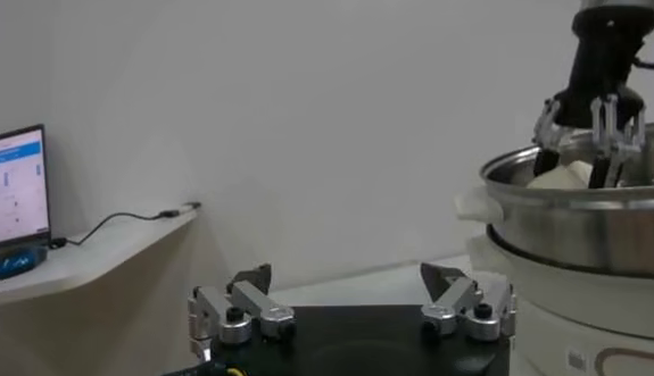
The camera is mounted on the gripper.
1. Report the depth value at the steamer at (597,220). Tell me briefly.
About 29.3 centimetres from the camera.
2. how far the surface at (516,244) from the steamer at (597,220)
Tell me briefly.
About 9.3 centimetres.
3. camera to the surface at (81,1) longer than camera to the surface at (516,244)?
Yes.
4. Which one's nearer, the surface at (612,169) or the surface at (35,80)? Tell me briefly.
The surface at (612,169) is in front.
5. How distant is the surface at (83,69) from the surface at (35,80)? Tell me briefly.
That's roughly 10.7 centimetres.
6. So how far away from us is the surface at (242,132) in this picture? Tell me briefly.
About 73.9 centimetres from the camera.
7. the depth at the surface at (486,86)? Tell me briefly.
Around 68.8 centimetres.
